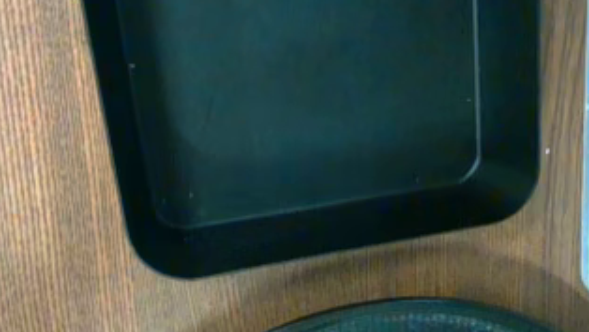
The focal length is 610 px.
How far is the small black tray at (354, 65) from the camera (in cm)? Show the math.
True size: about 20.1 cm
Opposite edges: (96, 65), (537, 65)
Size in the image = 537 - 96 = 441 px
Distance = focal length * true size / size in the image = 610 * 20.1 / 441 = 27.8 cm
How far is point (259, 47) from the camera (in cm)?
28.0
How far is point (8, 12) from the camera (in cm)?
25.1
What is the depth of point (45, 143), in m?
0.267
